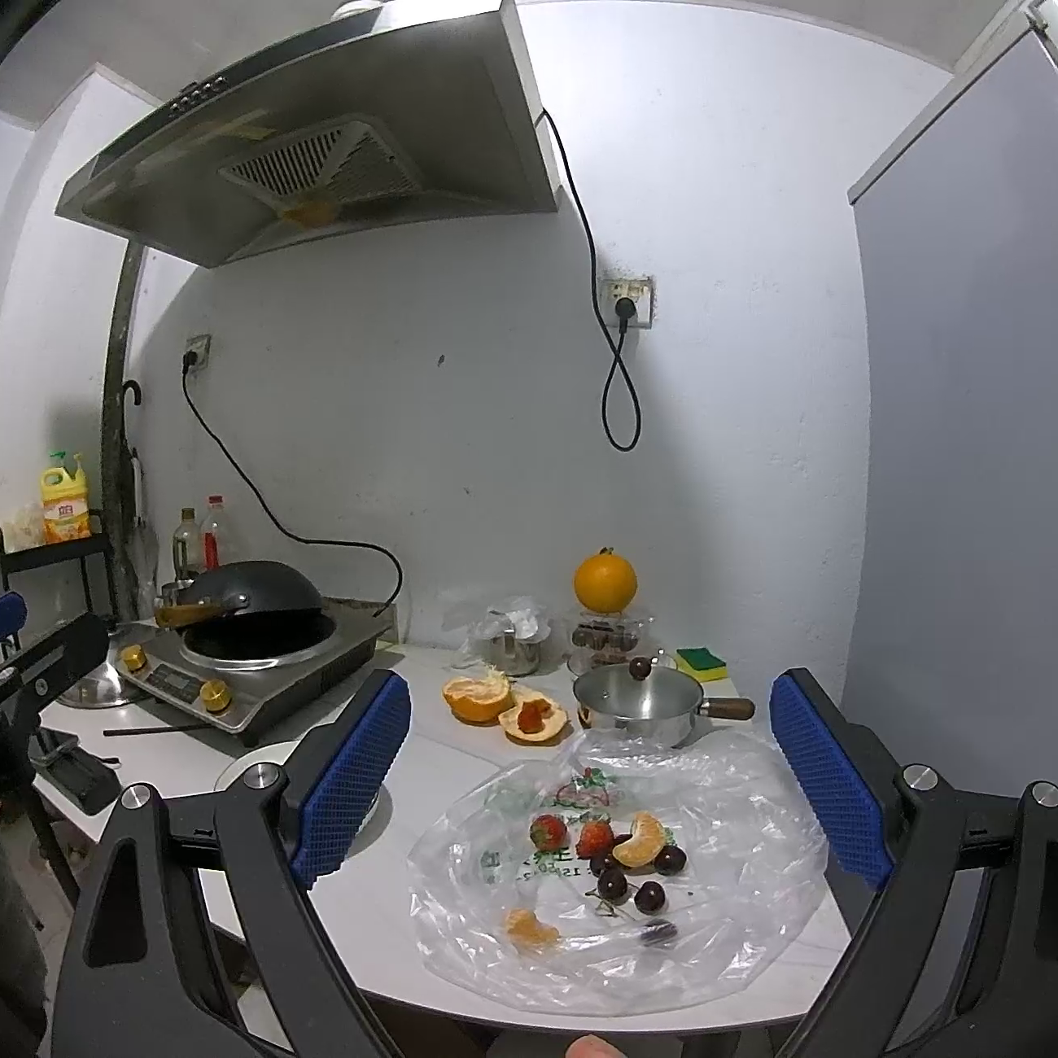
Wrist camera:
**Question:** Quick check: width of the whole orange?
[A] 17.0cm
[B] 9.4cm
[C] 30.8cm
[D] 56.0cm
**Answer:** [B] 9.4cm

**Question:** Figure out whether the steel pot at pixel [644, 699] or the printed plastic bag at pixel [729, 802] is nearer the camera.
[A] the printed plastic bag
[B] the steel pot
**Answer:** [A] the printed plastic bag

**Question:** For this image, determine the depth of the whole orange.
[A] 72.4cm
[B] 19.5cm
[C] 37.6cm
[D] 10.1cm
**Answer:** [A] 72.4cm

